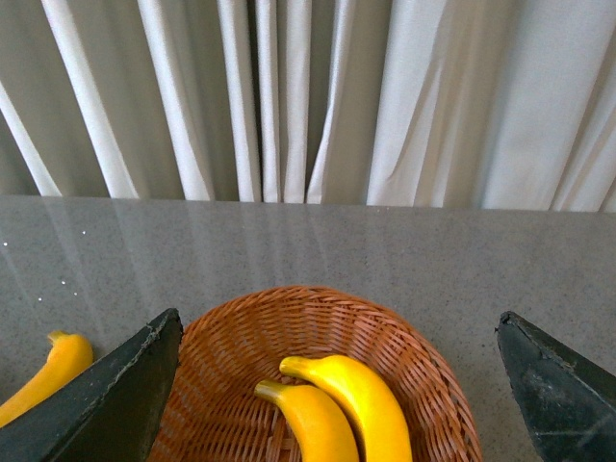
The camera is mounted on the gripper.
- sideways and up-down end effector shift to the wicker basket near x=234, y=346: 74 millimetres to the left, then 185 millimetres down
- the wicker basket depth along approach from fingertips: 167 millimetres
